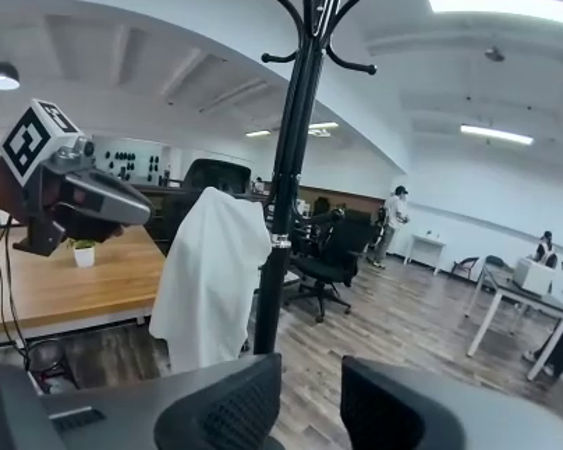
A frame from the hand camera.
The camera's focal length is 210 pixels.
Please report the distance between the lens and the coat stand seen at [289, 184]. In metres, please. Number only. 0.38
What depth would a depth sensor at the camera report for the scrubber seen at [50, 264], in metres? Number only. not in view
